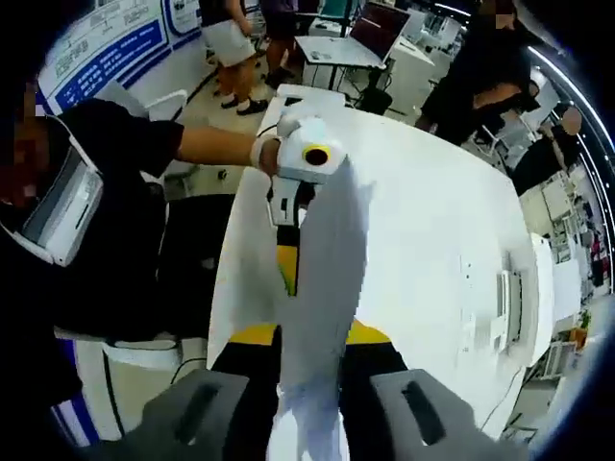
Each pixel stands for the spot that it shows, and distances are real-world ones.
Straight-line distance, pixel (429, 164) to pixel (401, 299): 415 mm.
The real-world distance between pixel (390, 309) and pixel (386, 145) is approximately 437 mm.
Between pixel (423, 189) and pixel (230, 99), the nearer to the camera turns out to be pixel (423, 189).
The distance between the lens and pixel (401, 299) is 369 mm.
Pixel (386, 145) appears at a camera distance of 511 mm.
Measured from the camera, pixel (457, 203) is 479 mm away.
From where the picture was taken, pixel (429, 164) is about 513 mm away.
